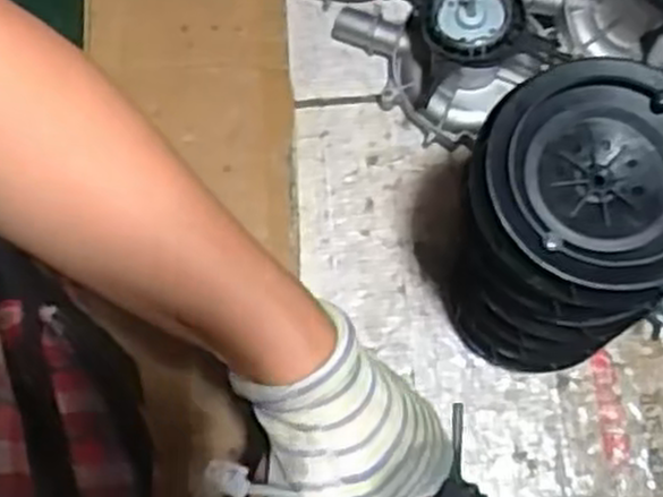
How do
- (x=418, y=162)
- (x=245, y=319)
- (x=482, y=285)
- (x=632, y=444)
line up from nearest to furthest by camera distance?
1. (x=245, y=319)
2. (x=482, y=285)
3. (x=632, y=444)
4. (x=418, y=162)

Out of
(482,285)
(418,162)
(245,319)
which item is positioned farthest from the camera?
(418,162)

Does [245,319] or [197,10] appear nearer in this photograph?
[245,319]

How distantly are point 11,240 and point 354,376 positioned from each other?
147 millimetres

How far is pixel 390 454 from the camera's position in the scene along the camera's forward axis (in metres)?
0.375

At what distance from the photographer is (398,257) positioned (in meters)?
0.610

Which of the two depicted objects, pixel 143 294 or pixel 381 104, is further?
pixel 381 104

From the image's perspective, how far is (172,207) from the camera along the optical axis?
0.343 m

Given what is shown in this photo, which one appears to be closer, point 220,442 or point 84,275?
point 84,275

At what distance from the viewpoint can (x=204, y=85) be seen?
65.7 cm

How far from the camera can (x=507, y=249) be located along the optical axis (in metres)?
0.367

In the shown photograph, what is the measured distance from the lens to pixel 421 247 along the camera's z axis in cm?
60.9

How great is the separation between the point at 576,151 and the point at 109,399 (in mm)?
228

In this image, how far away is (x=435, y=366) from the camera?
59.3 centimetres

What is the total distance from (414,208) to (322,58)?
0.139 meters

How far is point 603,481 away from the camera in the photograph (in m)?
0.563

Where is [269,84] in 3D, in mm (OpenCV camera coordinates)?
(-47, -124, 655)

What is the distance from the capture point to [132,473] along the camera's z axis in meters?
0.368

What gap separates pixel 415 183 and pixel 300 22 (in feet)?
0.519

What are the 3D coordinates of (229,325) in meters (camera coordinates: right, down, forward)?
(-0.041, 0.031, 0.356)

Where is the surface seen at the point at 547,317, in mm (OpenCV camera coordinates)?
(103, 33, 422)

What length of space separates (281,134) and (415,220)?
119 mm

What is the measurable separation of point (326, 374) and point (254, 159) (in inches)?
12.15
